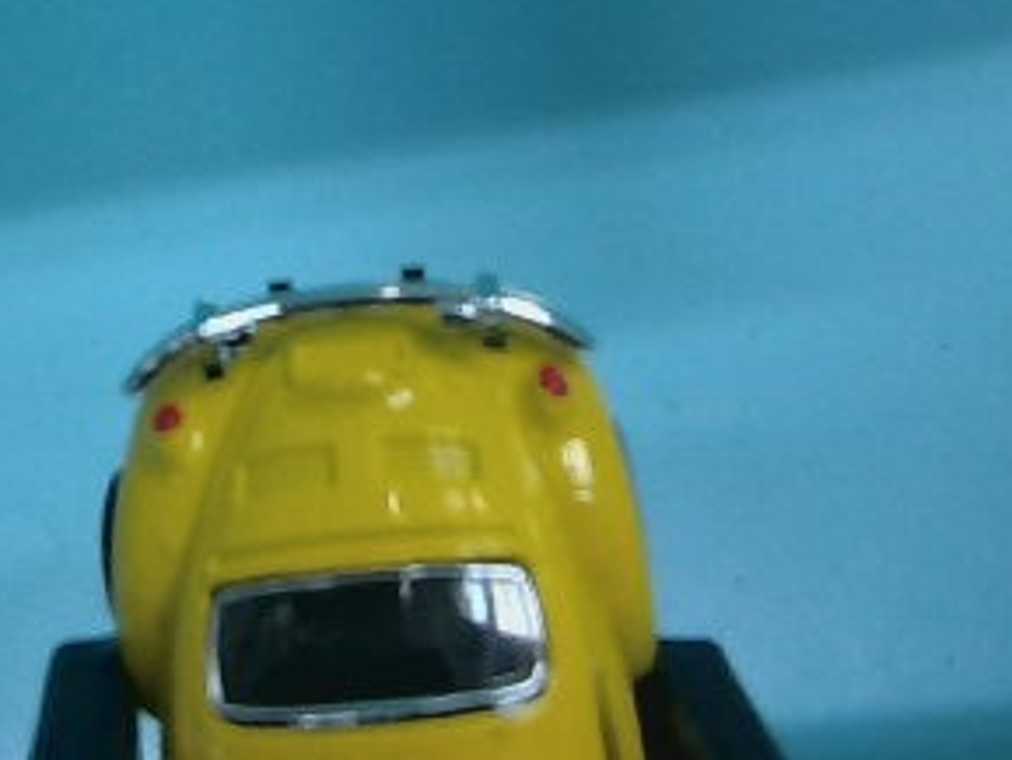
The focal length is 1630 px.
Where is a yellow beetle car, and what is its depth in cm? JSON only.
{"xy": [379, 555], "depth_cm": 12.6}
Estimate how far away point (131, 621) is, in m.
0.137
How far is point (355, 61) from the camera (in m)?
0.225
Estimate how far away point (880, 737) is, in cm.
24.2
